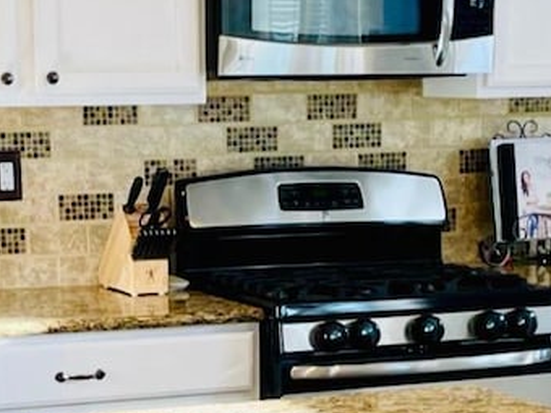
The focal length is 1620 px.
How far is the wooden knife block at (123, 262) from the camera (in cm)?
403.1
